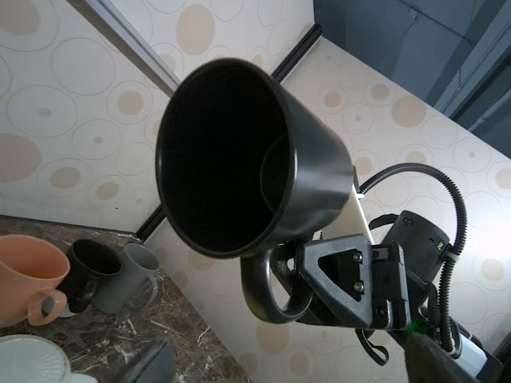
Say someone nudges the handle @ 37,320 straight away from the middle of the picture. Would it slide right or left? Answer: left
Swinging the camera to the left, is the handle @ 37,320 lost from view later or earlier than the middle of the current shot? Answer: later
